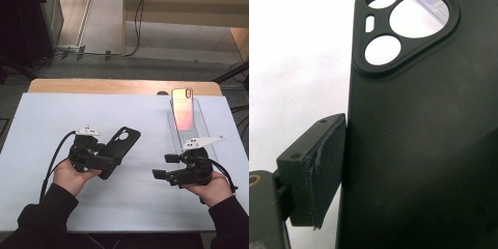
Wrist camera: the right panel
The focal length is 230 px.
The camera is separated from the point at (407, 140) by 8 cm.
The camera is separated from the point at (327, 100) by 20 cm.
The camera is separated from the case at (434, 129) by 8 cm.
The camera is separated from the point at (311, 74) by 21 cm.
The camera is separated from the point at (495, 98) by 8 cm.
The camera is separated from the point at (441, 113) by 8 cm.
